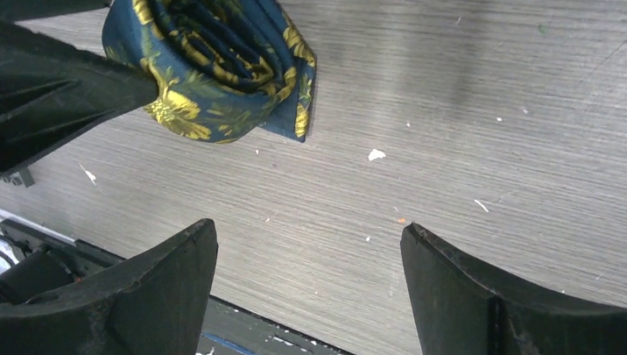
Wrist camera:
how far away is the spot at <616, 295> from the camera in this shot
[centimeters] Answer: It's 20.2 cm away.
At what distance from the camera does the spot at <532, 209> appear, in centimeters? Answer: Roughly 19.9 cm from the viewpoint.
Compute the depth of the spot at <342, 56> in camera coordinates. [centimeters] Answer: The depth is 20.2 cm.
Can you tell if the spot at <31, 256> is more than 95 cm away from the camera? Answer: Nope.
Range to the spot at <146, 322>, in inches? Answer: It's roughly 3.4 in from the lens.
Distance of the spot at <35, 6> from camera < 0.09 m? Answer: Nope.
